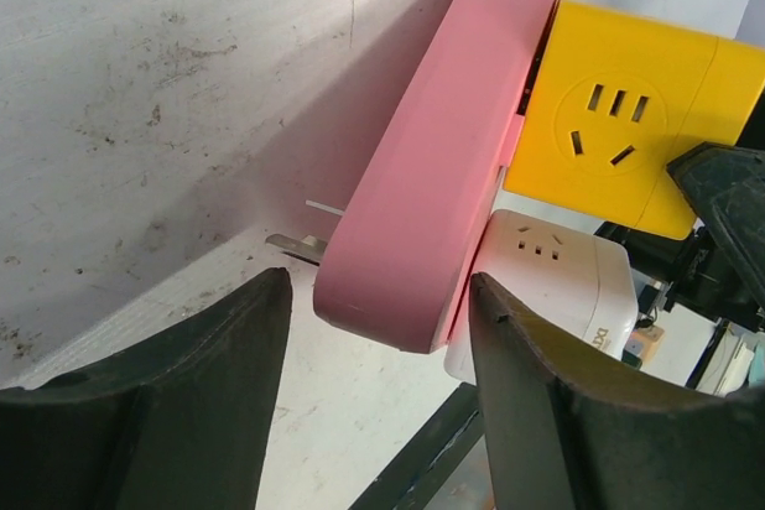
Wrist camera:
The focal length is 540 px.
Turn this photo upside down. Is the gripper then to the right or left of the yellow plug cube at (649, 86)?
Right
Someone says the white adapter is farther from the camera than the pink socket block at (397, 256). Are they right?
Yes
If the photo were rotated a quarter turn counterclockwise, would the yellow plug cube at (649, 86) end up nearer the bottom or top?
Top
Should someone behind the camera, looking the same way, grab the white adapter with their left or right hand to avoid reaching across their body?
Right
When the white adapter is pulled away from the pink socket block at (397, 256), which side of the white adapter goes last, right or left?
Left
